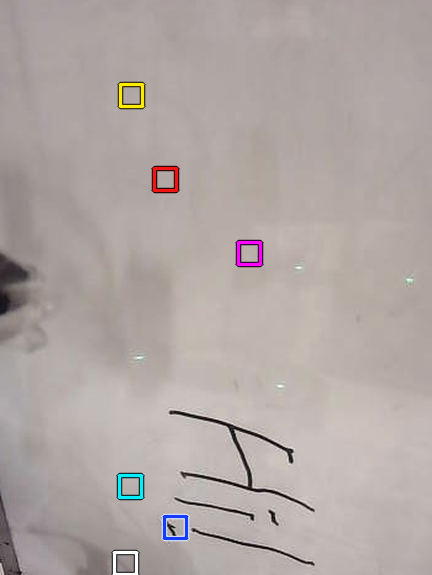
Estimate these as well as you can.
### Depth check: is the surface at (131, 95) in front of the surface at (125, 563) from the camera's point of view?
Yes.

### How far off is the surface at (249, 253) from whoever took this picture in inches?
11.8 inches.

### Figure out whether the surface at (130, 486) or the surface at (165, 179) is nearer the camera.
The surface at (165, 179).

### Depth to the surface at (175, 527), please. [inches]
15.9 inches.

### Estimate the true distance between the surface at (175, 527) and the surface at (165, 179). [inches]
10.1 inches.

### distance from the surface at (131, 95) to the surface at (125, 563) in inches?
14.1 inches.

